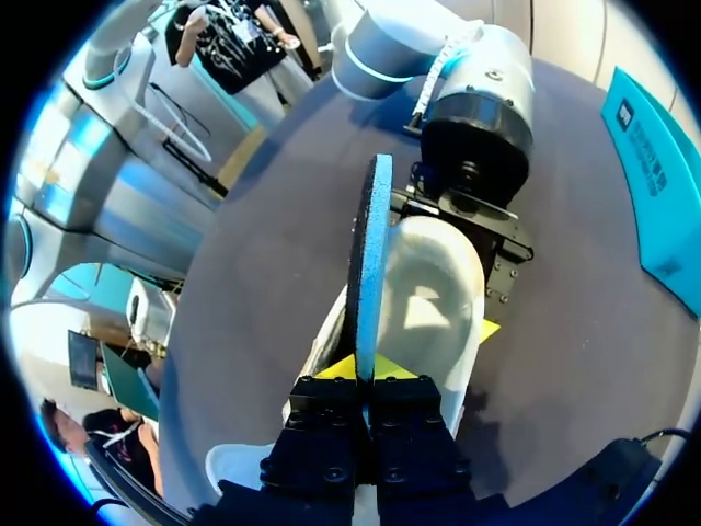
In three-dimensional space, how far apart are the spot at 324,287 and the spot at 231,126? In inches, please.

About 92.0in, straight-line.

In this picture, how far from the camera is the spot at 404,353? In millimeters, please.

Approximately 118mm.

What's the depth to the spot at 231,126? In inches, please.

64.1in, roughly.

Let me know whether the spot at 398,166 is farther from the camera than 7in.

Yes.

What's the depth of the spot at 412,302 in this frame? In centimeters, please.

Somewhere near 11.2cm.

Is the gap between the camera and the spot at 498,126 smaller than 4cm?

No.

